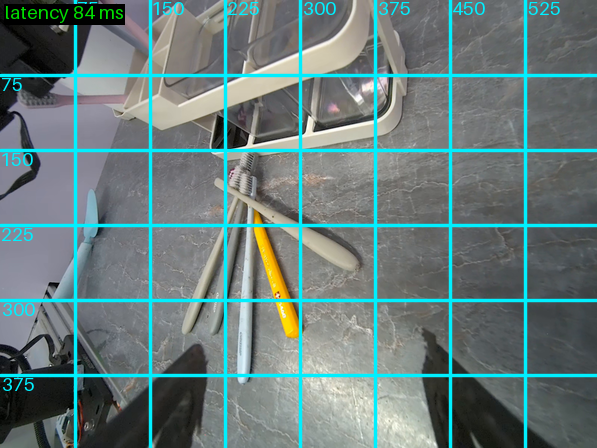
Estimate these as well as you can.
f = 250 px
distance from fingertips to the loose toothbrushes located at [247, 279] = 160 mm.
